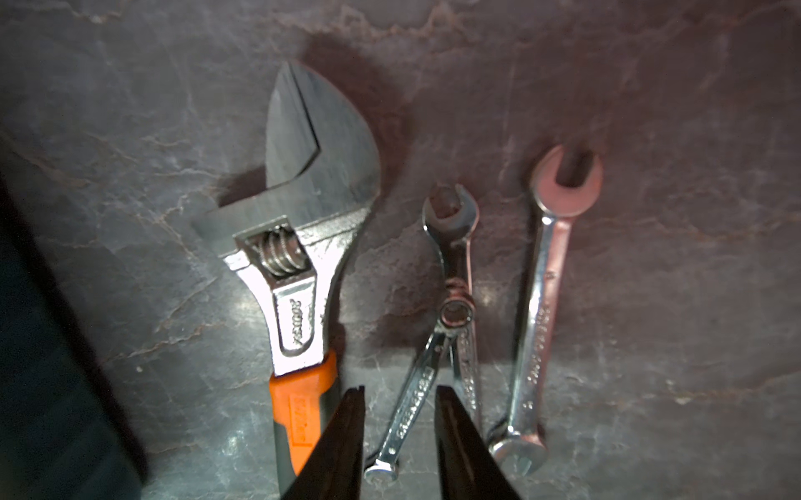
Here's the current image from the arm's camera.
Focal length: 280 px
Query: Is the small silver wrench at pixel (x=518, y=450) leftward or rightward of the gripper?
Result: Right
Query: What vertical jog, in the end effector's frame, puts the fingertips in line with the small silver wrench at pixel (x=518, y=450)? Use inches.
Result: Down 1.4 in
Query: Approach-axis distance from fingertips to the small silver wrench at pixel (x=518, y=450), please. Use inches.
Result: 0.3 in
